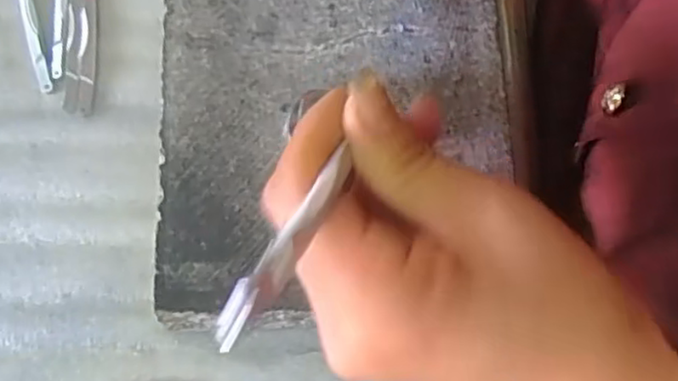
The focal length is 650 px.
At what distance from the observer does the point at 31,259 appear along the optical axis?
312 millimetres

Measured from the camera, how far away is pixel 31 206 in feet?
1.036

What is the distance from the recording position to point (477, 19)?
0.291 metres

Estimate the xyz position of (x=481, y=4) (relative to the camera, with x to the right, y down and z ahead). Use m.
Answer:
(0.065, -0.086, 0.292)

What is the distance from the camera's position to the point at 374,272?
16.2cm

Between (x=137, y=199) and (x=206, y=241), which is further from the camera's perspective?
(x=137, y=199)

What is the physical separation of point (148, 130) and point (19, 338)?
4.48 inches

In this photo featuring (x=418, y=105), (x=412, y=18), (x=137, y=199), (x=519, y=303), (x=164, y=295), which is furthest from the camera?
(x=137, y=199)

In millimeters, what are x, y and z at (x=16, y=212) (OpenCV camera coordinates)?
(-157, 10, 315)

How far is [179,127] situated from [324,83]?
0.065 metres

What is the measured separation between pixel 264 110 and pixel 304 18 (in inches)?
1.85

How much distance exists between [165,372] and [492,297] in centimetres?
19.4

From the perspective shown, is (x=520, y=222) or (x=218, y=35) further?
(x=218, y=35)

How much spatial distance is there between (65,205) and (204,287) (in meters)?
0.104

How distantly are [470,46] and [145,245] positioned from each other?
18.1 cm

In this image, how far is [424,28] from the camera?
288 millimetres

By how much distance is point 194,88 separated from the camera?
275mm

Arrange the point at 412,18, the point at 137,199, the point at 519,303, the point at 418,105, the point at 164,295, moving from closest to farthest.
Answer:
the point at 519,303 < the point at 418,105 < the point at 164,295 < the point at 412,18 < the point at 137,199

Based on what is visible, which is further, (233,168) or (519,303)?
(233,168)

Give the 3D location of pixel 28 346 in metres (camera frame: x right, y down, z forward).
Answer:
(-0.144, 0.072, 0.304)

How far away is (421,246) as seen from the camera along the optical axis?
0.175 metres

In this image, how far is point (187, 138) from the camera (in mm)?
271

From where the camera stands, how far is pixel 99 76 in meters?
0.330
